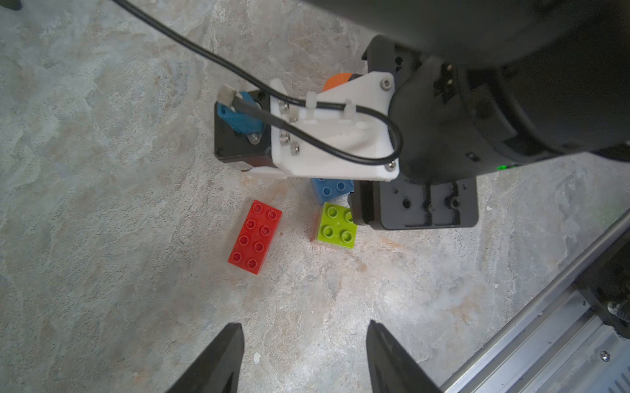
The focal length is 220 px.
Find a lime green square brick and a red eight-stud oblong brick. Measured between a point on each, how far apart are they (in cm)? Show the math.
Lime green square brick: at (338, 228), depth ≈ 20.2 cm
Red eight-stud oblong brick: at (248, 254), depth ≈ 21.1 cm
Gap across the image ≈ 8.8 cm
Depth gap = 21.1 - 20.2 = 0.9 cm
Distance = √(gap across the image² + depth gap²) = √(8.8² + 0.9²) = 8.8 cm
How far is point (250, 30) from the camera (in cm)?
27.0
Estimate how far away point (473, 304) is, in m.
0.24
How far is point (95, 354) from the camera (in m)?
0.20
